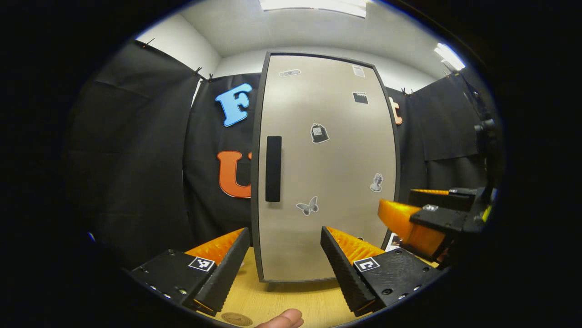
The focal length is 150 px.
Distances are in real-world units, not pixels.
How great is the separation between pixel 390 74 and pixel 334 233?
161.7 centimetres

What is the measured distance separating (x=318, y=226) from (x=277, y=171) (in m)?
0.170

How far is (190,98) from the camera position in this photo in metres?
0.740

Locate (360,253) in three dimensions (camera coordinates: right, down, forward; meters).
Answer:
(0.057, 0.080, 0.086)

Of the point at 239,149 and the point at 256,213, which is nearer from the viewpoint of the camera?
the point at 256,213

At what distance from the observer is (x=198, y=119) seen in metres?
0.783

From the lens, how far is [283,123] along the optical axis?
1.034ft

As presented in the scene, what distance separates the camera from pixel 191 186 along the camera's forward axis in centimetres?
72.5

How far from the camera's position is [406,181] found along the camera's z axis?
28.62 inches

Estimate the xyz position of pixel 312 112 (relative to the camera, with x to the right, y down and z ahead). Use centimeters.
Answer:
(5.2, -14.1, 31.9)

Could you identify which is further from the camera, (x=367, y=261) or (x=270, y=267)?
(x=270, y=267)

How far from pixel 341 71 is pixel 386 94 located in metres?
0.160

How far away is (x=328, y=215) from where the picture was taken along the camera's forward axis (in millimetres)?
300

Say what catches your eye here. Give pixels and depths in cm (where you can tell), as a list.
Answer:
- coaster [237, 319]
- shut cabinet door [327, 169]: 30.9 cm
- small stickers [319, 133]: 31.5 cm

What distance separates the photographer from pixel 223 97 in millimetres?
832

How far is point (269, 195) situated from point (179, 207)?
75.6cm

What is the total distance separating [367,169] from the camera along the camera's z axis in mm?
309

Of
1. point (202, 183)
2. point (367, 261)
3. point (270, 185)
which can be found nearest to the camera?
point (367, 261)
